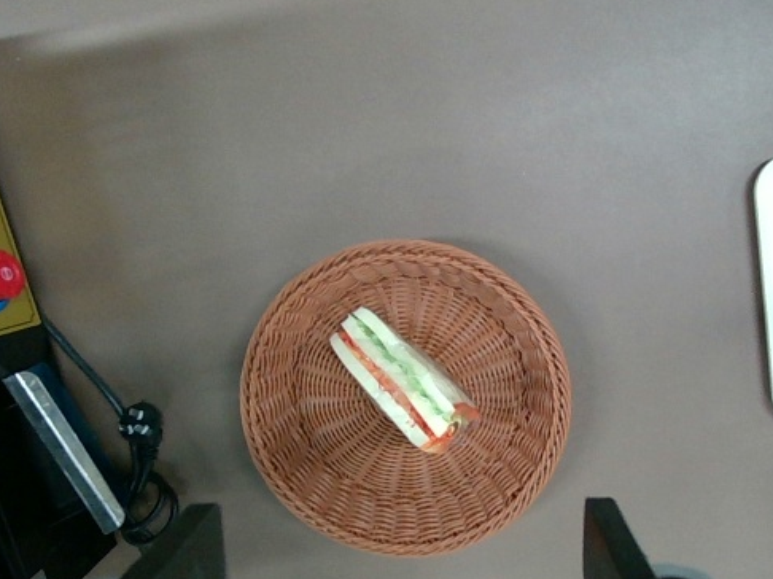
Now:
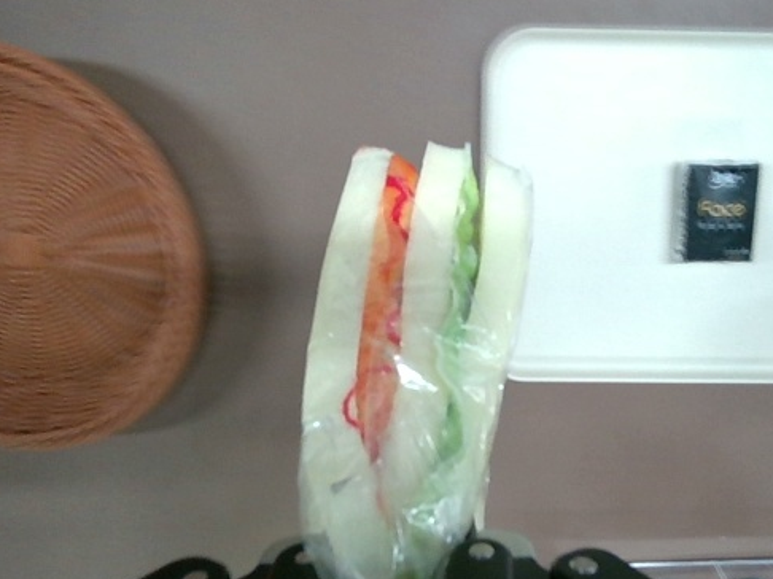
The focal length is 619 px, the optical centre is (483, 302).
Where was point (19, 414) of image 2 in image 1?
[422, 524]
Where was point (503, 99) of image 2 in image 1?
[766, 209]
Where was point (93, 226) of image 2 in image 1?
[461, 363]
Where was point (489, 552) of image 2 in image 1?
on the gripper
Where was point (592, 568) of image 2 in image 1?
on the gripper
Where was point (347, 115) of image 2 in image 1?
[648, 242]
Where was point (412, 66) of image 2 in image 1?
[694, 197]
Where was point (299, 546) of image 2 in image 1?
on the gripper
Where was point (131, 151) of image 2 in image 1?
[518, 301]
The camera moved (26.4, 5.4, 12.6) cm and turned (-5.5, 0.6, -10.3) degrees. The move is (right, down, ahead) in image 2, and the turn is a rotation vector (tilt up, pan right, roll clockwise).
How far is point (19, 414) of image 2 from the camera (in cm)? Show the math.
Match in image 1: (422, 524)
Lens distortion: small
Corrected for the turn = (422, 524) rotated by (5.5, -0.6, 10.3) degrees = (385, 445)
Shift in x = 385 − 19 = 366 px
Pixels from centre = 385 − 483 = -98 px
Depth = (focal length × move right − pixels from centre × move ahead) / shift = (619 × 26.4 − (-98) × 12.6) / 366 = (16341.6 − (-1234.8)) / 366 = 17576.4 / 366 = 48.0 cm
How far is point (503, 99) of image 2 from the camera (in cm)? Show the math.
Match in image 1: (766, 209)
Lens distortion: small
Corrected for the turn = (766, 209) rotated by (5.5, -0.6, 10.3) degrees = (780, 201)
Shift in x = 780 − 503 = 277 px
Pixels from centre = 780 − 483 = 297 px
Depth = (focal length × move right − pixels from centre × move ahead) / shift = (619 × 26.4 − 297 × 12.6) / 277 = (16341.6 − 3742.2) / 277 = 12599.4 / 277 = 45.5 cm
